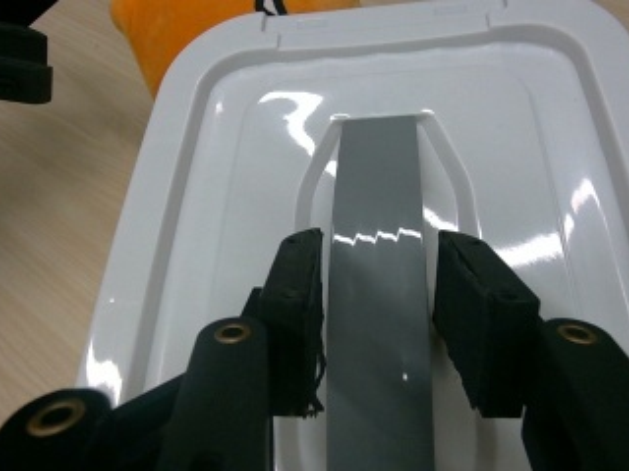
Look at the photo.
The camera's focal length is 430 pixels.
The camera sees the point at [42, 85] at a depth of 261 millimetres.
The camera sees the grey handle at [378, 285] at a depth of 105 millimetres.
The camera sees the point at [28, 261] at a depth of 313 millimetres.
The camera sees the point at [622, 118] at a depth of 139 millimetres.
The camera sees the point at [154, 32] at a depth of 248 millimetres.
The camera sees the point at [523, 177] at a depth of 153 millimetres.
Of the pair the point at [565, 63] and the point at [61, 258], the one farther out is the point at [61, 258].
The Euclidean distance from the grey handle at [378, 285] to the point at [42, 85] measures 256 millimetres.
